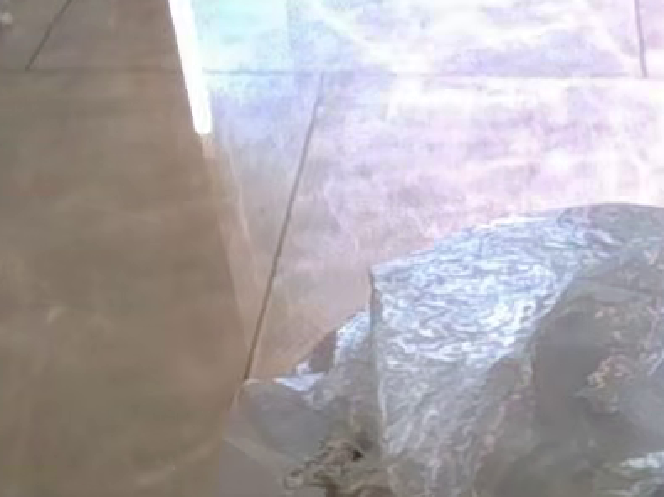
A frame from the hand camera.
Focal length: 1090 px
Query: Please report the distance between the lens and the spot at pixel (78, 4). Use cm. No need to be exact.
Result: 165
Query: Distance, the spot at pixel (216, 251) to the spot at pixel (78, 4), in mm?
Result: 629
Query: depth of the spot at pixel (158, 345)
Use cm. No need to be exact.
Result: 108
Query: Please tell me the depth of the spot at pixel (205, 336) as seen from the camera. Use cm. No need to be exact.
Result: 109
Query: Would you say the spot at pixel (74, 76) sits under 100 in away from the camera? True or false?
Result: True
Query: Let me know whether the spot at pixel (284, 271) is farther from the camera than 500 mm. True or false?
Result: True
